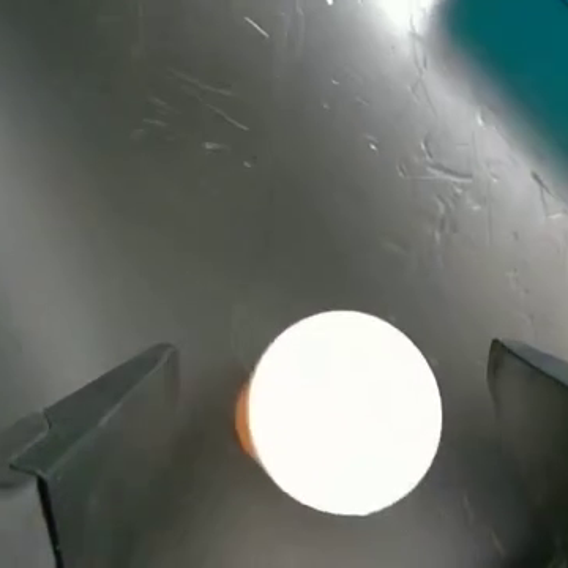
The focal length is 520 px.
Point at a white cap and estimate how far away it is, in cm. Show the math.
Location: (343, 399)
Opposite edges: (344, 311), (344, 513)
Apparent span = 513 - 311 = 202 px
Real span ≈ 4.7 cm
Depth = focal length × real span / apparent span = 520 × 4.7 / 202 = 12.1 cm
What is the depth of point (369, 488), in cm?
11.9
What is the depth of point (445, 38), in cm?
23.4
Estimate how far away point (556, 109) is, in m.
0.23
